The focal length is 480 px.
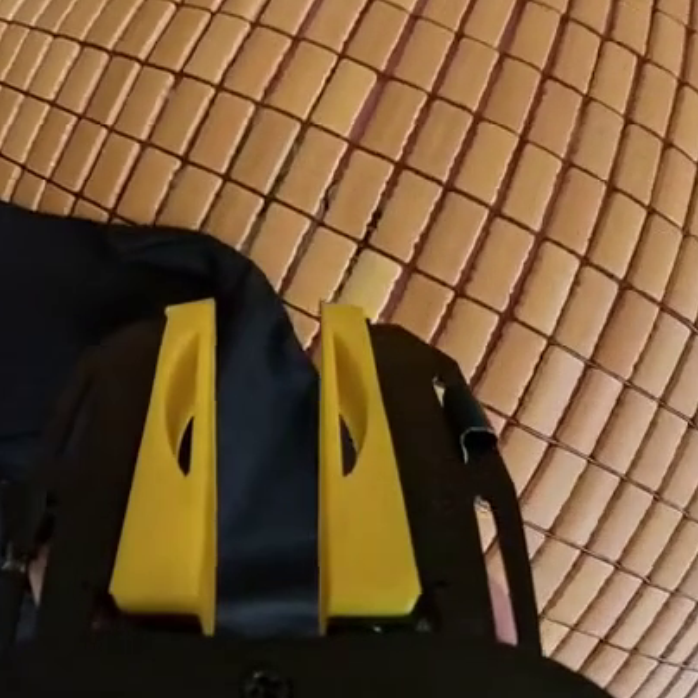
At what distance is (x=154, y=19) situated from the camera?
0.194 meters

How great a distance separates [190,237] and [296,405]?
8.6 centimetres

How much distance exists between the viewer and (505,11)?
0.636ft

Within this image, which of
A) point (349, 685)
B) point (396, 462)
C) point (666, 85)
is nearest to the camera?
point (349, 685)

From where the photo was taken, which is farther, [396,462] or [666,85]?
[666,85]

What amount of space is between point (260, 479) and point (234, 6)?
22.5 cm

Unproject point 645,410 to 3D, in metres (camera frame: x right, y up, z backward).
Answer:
(0.138, -0.030, -0.204)

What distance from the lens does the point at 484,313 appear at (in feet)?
0.664

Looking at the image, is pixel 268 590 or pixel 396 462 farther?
pixel 268 590

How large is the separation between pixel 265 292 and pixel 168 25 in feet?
0.484

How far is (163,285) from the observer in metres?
0.202

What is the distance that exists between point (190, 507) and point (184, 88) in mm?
202

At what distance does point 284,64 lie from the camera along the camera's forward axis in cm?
19.6

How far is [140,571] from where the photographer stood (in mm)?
60

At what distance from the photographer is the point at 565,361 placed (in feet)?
0.666

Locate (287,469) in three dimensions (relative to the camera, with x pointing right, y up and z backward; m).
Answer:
(-0.026, -0.052, -0.205)

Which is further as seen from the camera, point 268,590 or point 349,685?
point 268,590

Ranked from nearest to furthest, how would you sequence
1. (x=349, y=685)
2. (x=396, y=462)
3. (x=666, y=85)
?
(x=349, y=685) < (x=396, y=462) < (x=666, y=85)

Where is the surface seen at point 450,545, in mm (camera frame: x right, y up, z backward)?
(16, -29, -70)

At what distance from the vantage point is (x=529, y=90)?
0.196m

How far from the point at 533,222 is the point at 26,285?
24.3 centimetres

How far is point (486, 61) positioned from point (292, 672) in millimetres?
233

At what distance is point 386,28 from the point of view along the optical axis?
0.639 feet
